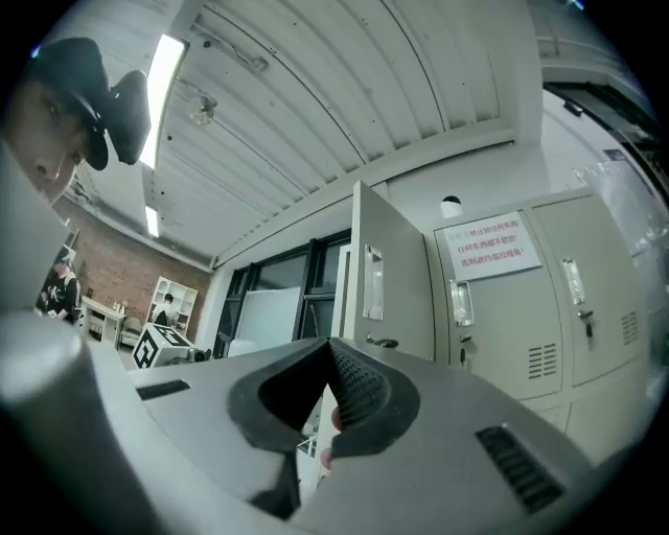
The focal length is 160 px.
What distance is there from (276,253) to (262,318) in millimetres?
1016

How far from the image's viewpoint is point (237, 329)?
239.3 cm

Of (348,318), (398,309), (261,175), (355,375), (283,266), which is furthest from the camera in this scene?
(283,266)

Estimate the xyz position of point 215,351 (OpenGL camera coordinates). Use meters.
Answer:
(-2.483, -1.875, -2.635)

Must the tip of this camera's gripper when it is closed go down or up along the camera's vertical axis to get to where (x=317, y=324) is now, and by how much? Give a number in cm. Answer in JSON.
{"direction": "down", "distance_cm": 56.6}

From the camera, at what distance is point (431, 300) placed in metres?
0.33

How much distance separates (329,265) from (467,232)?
1.54 m

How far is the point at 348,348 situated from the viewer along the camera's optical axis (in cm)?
9.4

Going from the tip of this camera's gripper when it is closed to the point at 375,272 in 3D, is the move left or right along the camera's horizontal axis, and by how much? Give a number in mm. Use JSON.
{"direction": "right", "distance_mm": 70}

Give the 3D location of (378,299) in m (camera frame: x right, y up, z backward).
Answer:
(0.065, -0.051, -0.217)

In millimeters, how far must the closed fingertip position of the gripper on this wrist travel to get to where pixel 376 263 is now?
158

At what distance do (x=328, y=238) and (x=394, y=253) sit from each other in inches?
63.72

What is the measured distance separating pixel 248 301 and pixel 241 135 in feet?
8.08

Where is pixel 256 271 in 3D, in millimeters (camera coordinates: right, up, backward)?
(-1480, -152, -2882)

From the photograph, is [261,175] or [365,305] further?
[261,175]

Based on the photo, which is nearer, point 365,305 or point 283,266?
point 365,305

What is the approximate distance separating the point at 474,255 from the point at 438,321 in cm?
17.8

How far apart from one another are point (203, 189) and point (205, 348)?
3084mm

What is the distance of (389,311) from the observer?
22.5cm

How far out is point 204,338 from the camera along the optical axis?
259.2 centimetres

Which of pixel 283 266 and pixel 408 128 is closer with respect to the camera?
pixel 408 128

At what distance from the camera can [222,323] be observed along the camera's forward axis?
2.91 m

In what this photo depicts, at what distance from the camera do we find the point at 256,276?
111.69 inches

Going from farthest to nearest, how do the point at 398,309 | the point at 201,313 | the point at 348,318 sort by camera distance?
the point at 201,313, the point at 398,309, the point at 348,318

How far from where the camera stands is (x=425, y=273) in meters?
0.35

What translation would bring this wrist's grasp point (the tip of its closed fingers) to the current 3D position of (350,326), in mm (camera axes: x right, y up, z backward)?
(28, -24, -77)

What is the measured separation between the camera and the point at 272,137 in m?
1.08
